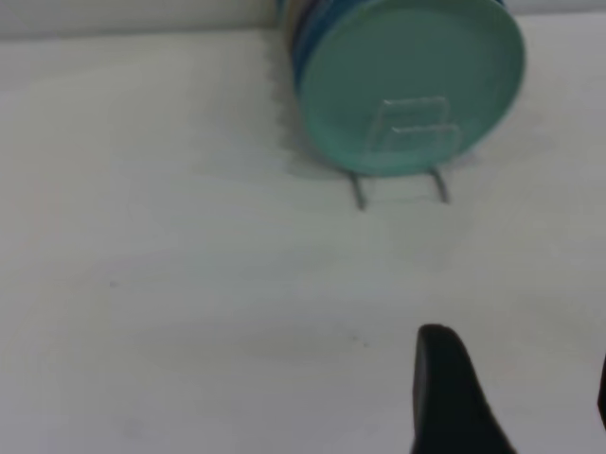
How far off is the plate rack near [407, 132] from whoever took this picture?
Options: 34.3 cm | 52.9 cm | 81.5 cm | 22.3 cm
52.9 cm
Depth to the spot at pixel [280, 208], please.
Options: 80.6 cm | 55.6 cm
55.6 cm
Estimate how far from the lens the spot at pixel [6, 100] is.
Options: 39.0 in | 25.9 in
25.9 in
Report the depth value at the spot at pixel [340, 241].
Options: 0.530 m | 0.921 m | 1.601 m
0.530 m
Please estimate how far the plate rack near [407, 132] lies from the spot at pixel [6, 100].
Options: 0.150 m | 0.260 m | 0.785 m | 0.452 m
0.452 m
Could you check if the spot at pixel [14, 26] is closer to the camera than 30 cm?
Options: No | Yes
No
